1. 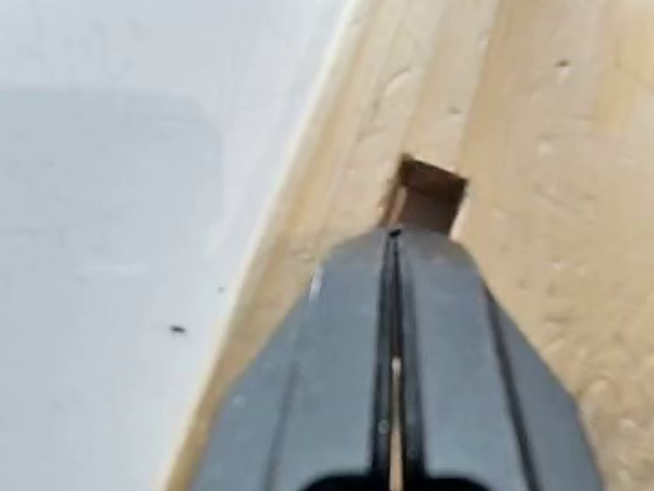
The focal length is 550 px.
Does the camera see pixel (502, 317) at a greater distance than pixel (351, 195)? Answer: no
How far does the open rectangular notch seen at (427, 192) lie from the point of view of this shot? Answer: approximately 10.7cm
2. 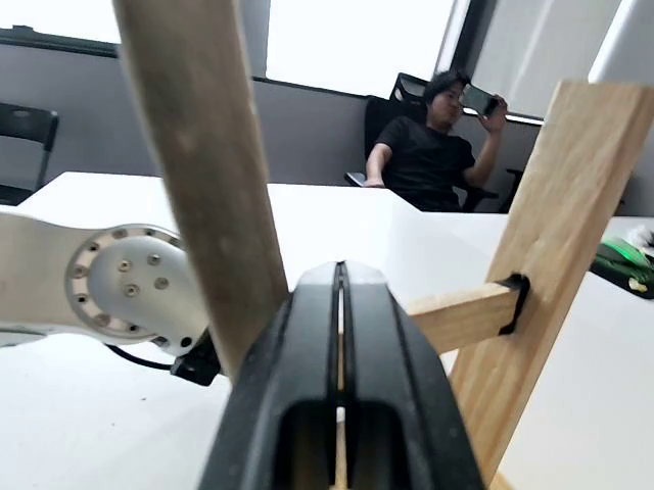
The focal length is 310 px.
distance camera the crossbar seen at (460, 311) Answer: approximately 11.9cm
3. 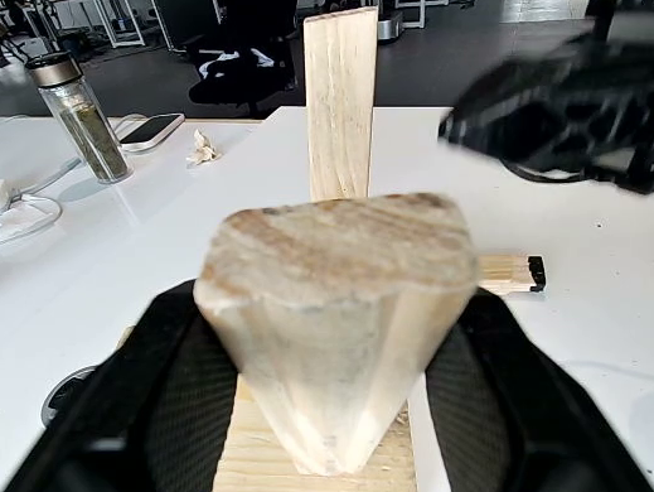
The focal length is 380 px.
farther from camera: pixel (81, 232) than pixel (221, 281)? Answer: yes
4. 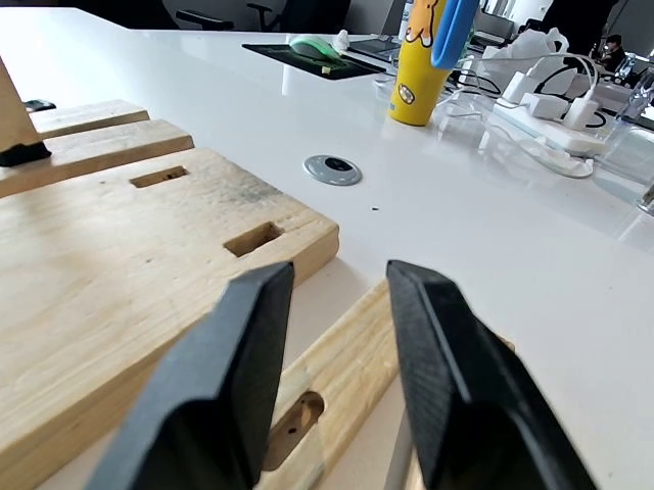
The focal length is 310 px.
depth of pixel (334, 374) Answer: approximately 13.0cm
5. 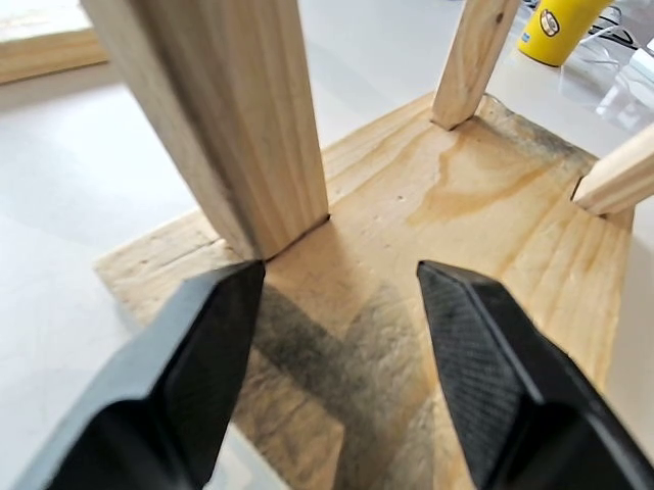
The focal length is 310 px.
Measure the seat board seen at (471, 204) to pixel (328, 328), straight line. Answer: approximately 9.9cm
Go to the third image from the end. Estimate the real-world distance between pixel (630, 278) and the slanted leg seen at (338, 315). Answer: approximately 37.0cm
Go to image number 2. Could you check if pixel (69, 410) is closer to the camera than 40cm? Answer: yes
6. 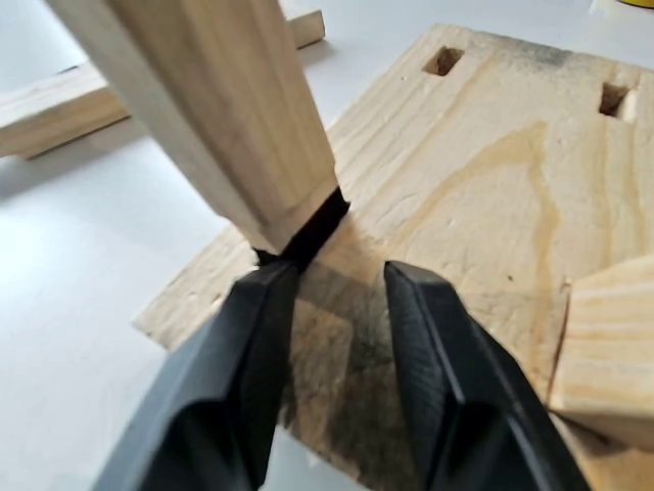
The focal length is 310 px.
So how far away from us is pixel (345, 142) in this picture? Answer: approximately 14.1cm
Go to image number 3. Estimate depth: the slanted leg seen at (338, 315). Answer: approximately 6.2cm
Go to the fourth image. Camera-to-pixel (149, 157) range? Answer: approximately 23.1cm
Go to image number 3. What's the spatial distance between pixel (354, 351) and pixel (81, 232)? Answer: approximately 54.4cm
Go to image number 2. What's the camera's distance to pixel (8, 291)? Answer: approximately 11.8cm
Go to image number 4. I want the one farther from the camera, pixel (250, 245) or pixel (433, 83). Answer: pixel (433, 83)
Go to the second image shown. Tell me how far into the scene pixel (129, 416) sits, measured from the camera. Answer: approximately 20.4cm
